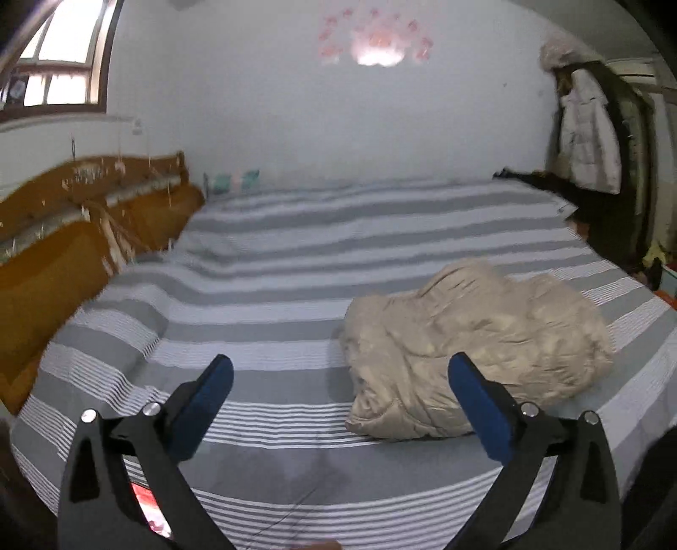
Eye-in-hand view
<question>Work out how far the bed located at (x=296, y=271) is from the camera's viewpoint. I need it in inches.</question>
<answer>35.5</answer>
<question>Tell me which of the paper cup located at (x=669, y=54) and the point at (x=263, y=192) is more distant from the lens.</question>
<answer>not found</answer>
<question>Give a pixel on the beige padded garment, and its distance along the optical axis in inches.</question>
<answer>(x=478, y=351), 10.8 in</answer>
